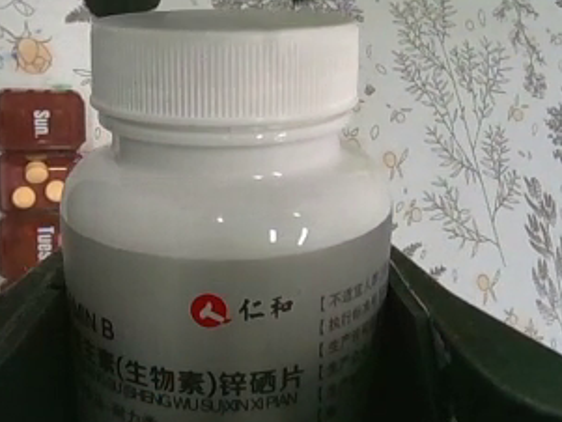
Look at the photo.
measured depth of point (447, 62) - 441 millimetres
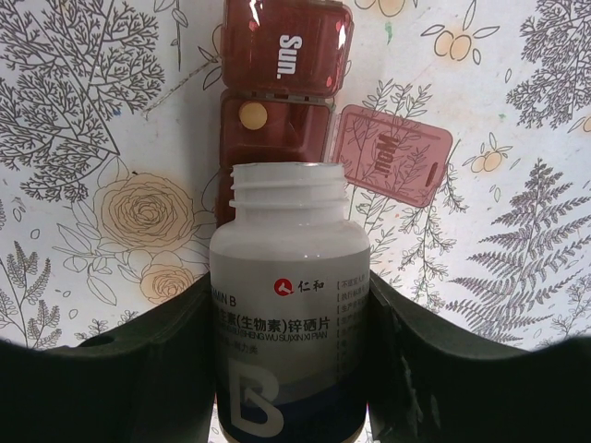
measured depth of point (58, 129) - 130 millimetres
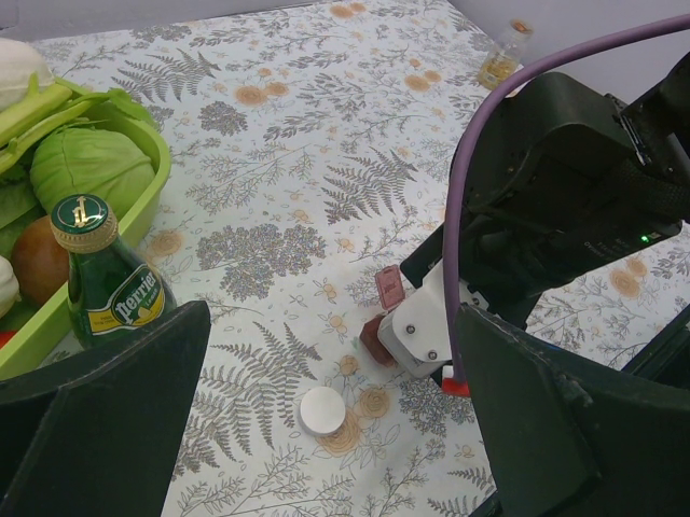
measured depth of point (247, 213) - 453 millimetres
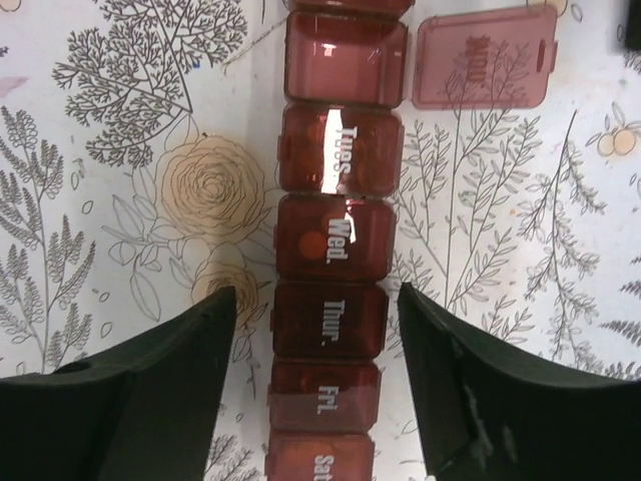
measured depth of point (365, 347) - 138 millimetres
